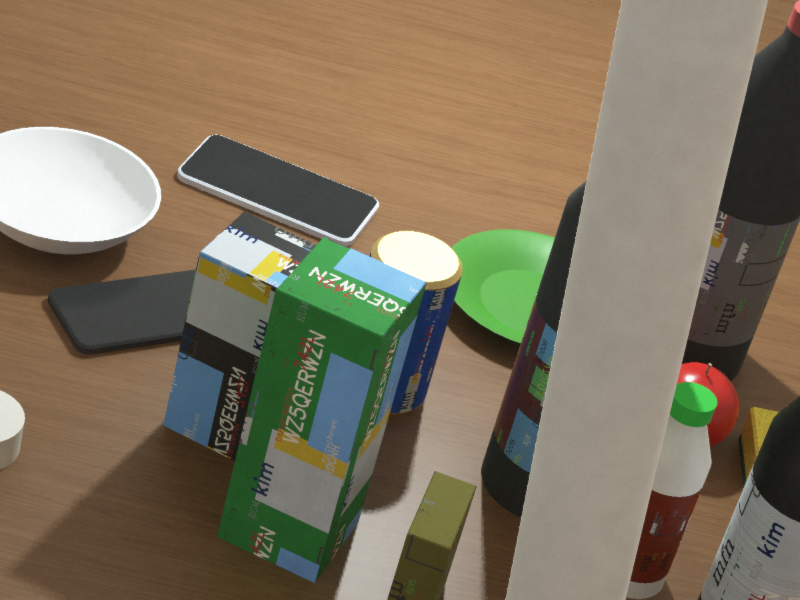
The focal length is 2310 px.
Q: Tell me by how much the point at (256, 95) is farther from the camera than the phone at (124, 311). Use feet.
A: 0.9 feet.
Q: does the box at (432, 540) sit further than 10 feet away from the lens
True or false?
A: False.
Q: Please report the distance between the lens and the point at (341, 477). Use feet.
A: 4.8 feet.
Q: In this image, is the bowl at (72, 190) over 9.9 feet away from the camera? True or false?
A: False.
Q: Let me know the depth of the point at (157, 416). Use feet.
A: 5.3 feet.
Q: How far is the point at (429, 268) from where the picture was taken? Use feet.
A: 5.3 feet.
